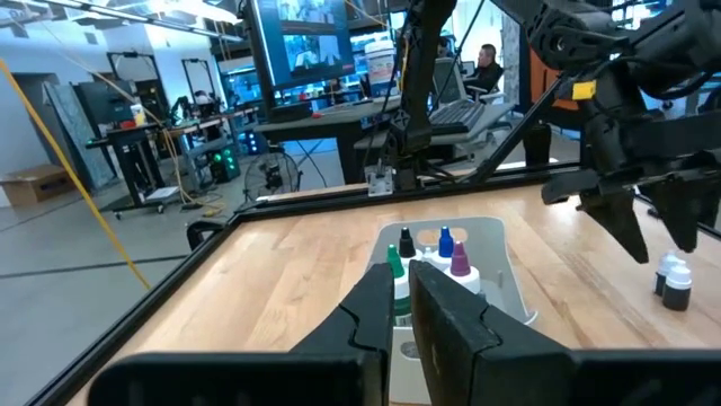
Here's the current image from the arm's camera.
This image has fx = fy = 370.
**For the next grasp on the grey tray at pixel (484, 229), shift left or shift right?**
right

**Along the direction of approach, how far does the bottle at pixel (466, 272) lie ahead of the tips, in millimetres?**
154 mm

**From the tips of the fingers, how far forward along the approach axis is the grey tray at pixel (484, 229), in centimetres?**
28.5 cm

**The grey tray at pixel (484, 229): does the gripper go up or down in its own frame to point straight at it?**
down

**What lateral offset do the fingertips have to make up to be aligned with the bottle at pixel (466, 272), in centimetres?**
7.0 cm to the right

